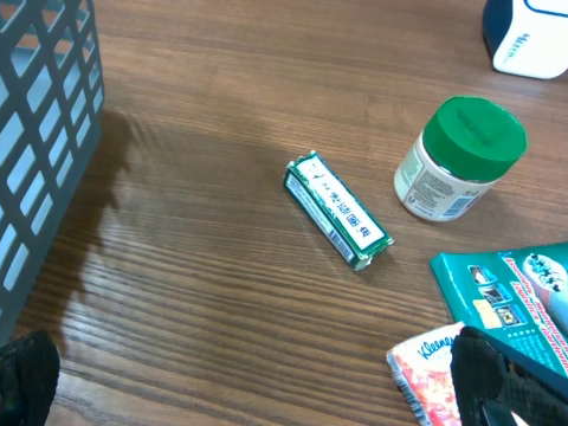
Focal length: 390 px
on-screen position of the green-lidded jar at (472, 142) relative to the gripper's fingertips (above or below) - above
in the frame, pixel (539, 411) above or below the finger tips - below
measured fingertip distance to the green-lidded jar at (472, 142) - 24.0 cm
